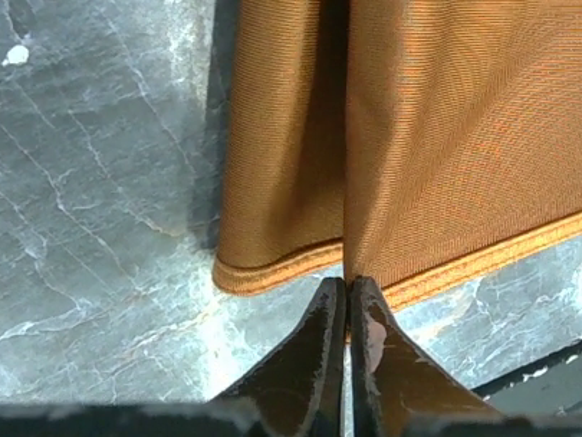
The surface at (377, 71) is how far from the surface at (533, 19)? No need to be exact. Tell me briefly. 6cm
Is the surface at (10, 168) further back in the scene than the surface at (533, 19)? no
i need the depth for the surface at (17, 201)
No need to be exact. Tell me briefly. 14cm.
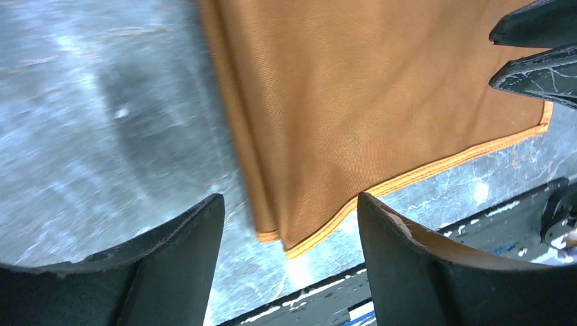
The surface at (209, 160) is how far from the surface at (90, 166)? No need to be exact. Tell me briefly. 5cm
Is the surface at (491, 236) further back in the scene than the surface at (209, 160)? yes
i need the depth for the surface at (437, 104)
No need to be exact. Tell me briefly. 20cm.
